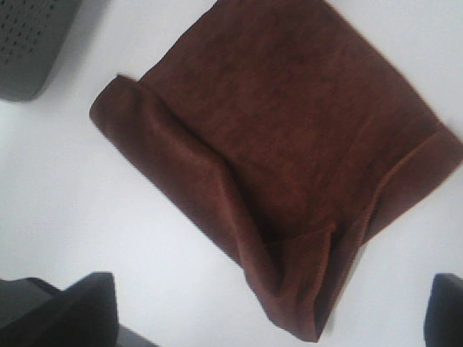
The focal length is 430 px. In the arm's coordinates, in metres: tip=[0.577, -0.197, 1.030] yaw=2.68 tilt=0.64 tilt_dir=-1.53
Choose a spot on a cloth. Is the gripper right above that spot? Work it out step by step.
Cloth: pixel (272, 124)
Where the gripper would land: (368, 283)
Gap right in the image ≈ -0.077 m
Gap up in the image ≈ 0.139 m
Image right, in the arm's axes = (cos(yaw), sin(yaw)) = (cos(2.68), sin(2.68)) = (-0.895, 0.445)
Image up, in the arm's axes = (-sin(yaw), cos(yaw)) = (-0.445, -0.895)
Move = gap right × image right + gap up × image up = -0.077 × (-0.895, 0.445) + 0.139 × (-0.445, -0.895) = (0.007, -0.159) m
New position = tip + move = (0.577, -0.197) + (0.007, -0.159) = (0.584, -0.356) m
Distance to move = √(0.007² + (-0.159)²) = 0.159 m
Lined up (within 0.02 m)? 0.159 ≥ 0.02, so no
